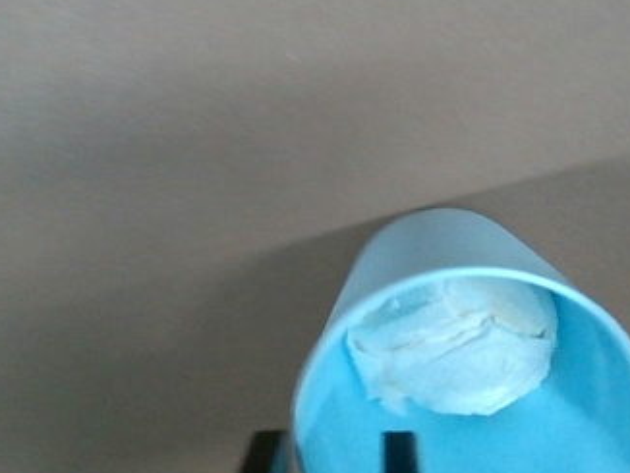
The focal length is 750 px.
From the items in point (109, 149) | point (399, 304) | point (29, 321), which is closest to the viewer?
point (399, 304)

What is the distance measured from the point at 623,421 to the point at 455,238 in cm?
5.8

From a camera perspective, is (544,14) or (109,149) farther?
(109,149)

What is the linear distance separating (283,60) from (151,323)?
97 millimetres

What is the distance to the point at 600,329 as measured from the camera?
6.69 inches

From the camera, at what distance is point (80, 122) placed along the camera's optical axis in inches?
9.19

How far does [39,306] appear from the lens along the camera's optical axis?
257 mm

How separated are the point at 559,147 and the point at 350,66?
0.066 m

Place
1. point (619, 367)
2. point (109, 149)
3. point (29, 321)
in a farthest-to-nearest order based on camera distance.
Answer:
point (29, 321) > point (109, 149) > point (619, 367)

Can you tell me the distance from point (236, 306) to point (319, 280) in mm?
29

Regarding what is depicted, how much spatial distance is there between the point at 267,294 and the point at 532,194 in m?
0.089

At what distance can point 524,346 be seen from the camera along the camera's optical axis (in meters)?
0.194

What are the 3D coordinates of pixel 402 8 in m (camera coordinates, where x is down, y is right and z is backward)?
(-0.065, 0.025, -0.209)

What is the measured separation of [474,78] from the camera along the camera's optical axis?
0.212 metres

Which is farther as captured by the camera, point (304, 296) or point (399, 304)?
point (304, 296)

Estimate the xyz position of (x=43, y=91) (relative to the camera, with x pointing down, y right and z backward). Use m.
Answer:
(-0.044, -0.082, -0.232)

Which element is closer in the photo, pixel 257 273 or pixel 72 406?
pixel 257 273

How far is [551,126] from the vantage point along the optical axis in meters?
0.213

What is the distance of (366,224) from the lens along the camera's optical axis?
23.1cm

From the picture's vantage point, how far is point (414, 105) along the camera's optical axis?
0.218 meters

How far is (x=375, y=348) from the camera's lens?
0.201 metres

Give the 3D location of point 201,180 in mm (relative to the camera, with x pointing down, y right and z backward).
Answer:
(-18, -34, -234)

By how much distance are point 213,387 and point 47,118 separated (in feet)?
0.332
